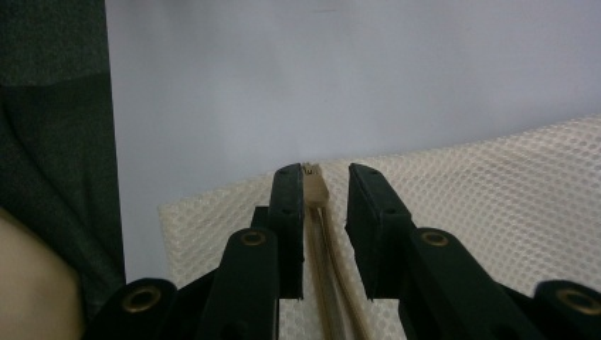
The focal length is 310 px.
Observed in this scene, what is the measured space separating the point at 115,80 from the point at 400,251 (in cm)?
15.6

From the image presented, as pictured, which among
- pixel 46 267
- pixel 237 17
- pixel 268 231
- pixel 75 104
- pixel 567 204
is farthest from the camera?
pixel 75 104

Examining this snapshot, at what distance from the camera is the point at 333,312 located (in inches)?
4.57

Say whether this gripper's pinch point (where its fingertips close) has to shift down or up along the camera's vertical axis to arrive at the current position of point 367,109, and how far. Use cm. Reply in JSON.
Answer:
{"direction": "up", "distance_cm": 3.9}

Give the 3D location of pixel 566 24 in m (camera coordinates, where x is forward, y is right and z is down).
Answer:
(0.197, 0.171, -0.093)

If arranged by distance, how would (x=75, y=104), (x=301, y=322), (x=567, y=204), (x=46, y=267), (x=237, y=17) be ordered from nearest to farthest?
(x=301, y=322)
(x=567, y=204)
(x=237, y=17)
(x=46, y=267)
(x=75, y=104)

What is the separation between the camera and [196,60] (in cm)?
16.2

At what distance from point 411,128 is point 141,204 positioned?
0.464 feet

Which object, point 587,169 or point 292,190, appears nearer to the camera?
point 292,190

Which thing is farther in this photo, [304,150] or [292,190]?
[304,150]

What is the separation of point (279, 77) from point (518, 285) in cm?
14.9

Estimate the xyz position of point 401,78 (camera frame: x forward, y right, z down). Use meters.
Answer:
(0.172, 0.057, -0.051)

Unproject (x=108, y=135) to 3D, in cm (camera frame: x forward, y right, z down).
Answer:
(22.8, -14.3, -2.6)

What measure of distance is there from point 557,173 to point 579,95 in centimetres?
7.2

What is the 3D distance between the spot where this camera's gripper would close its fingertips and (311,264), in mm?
33

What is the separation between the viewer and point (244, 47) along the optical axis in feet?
0.546

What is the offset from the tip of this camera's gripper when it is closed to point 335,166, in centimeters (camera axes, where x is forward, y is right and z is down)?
(3.8, 0.8, -0.8)

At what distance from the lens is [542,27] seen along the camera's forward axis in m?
0.194

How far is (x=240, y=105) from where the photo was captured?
158mm

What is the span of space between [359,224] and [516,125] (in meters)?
0.141

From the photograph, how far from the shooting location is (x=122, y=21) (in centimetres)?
16.3

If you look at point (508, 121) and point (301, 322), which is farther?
point (508, 121)

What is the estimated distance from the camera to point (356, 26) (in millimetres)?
178

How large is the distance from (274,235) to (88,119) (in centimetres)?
22.7

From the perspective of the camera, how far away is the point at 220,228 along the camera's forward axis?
132mm

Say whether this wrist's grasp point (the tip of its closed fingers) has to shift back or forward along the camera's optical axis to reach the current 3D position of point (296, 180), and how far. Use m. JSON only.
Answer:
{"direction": "back", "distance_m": 0.021}

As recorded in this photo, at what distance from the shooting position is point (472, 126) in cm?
16.9
